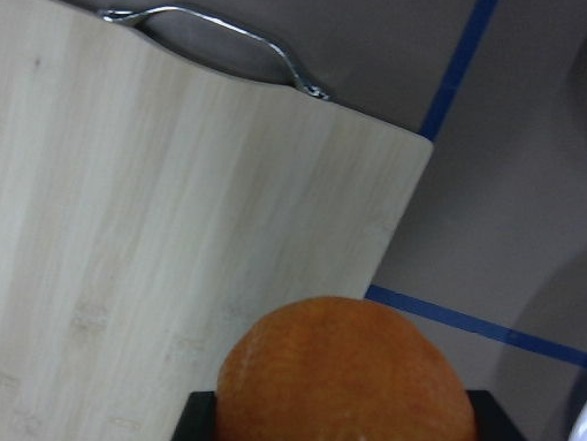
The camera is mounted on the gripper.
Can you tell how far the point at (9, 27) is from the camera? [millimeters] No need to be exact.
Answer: About 254 mm from the camera.
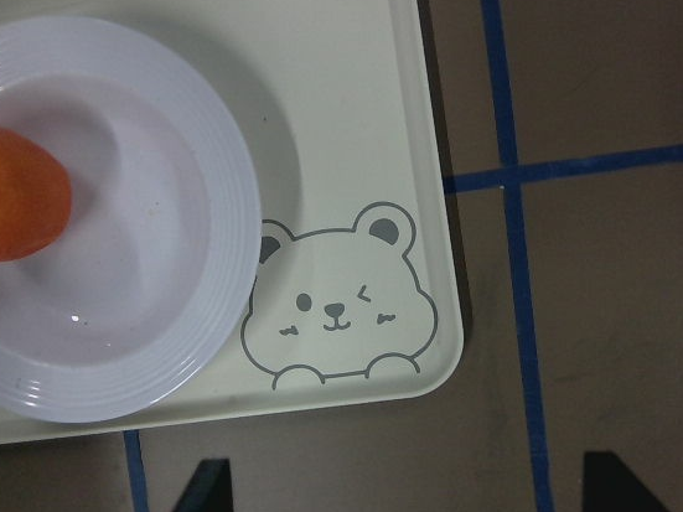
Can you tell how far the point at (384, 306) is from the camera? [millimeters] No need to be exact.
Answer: About 328 mm from the camera.
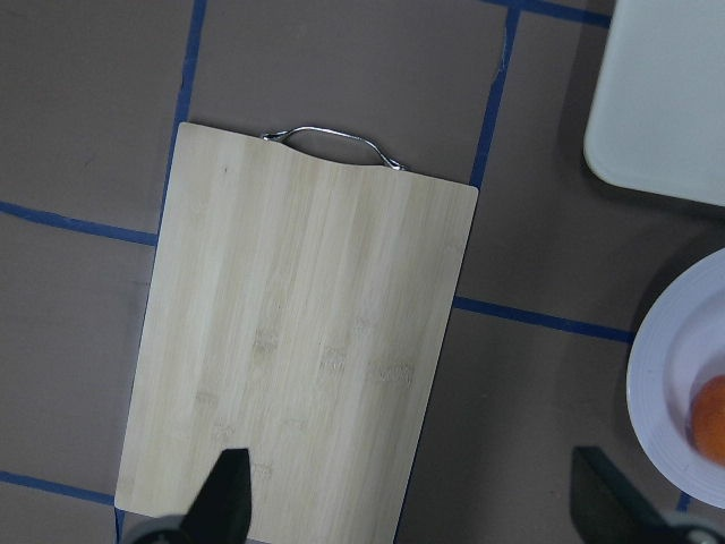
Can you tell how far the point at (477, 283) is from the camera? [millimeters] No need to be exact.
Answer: About 425 mm from the camera.
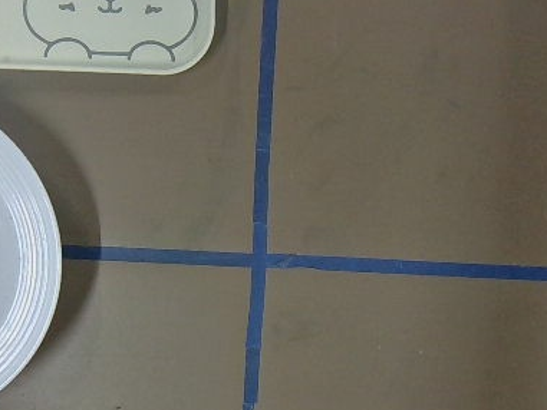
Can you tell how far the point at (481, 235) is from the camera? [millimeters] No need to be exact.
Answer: About 468 mm from the camera.
